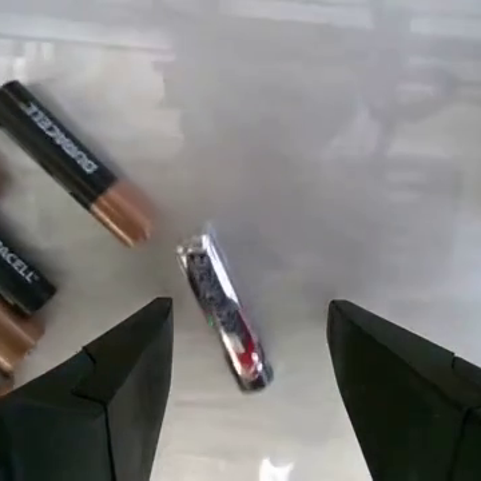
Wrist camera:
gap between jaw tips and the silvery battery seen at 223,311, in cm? approx. 0.5 cm
